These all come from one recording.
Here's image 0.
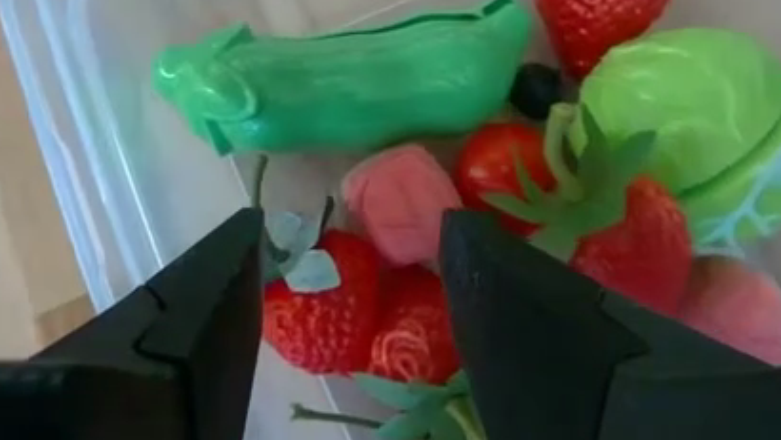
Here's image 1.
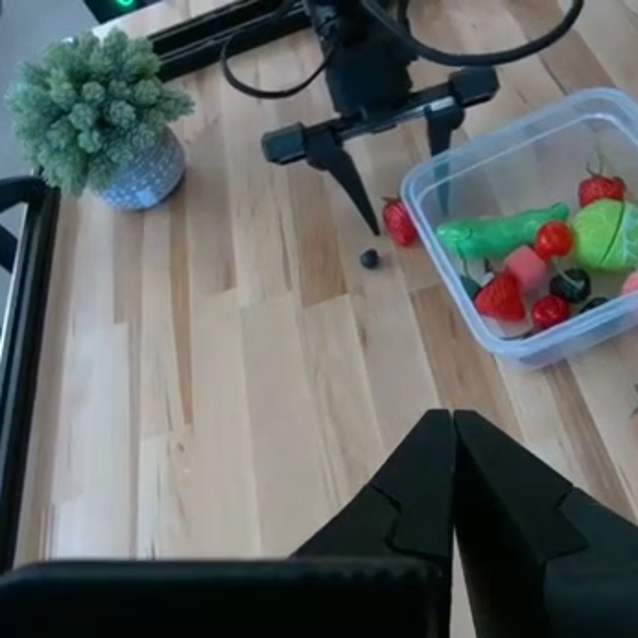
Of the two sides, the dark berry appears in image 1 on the right.
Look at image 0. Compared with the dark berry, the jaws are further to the left in the image.
